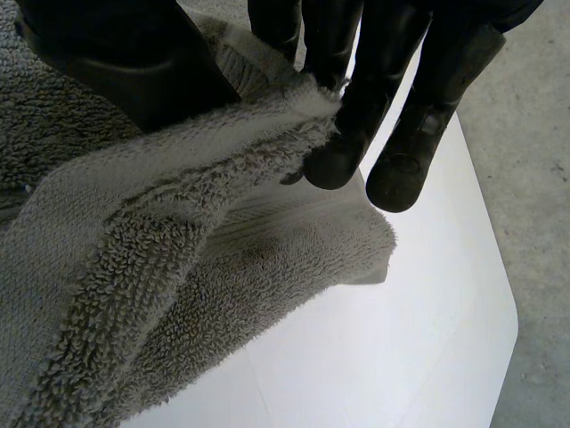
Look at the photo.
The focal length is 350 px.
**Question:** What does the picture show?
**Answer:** Black robotic fingers are at a grey towel lying on a smooth white surface, with a speckled grey floor beyond it.

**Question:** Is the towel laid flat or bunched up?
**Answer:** The towel is loosely bunched and folded over itself.

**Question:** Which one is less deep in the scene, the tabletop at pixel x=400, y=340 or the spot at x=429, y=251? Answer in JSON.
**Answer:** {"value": "tabletop at pixel x=400, y=340"}

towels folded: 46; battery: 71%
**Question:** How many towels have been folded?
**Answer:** 46 towels have been folded.

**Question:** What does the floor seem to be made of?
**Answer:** Concrete

